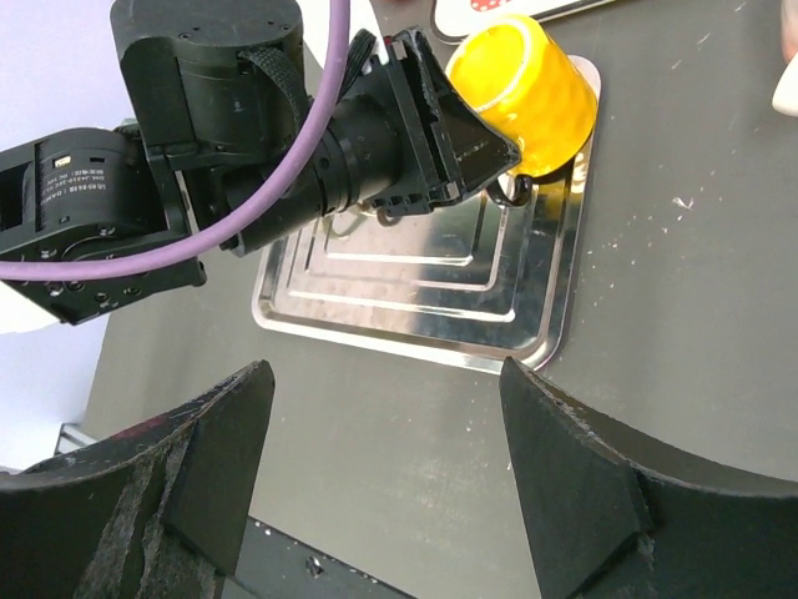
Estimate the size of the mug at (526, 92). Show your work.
Actual size ≈ 10.7 cm
Edges: (484, 27), (569, 159)
Size in the image = sqrt((569 - 484)^2 + (159 - 27)^2) = 157 px
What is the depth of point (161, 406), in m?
0.626
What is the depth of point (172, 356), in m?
0.635
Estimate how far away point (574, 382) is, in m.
0.342
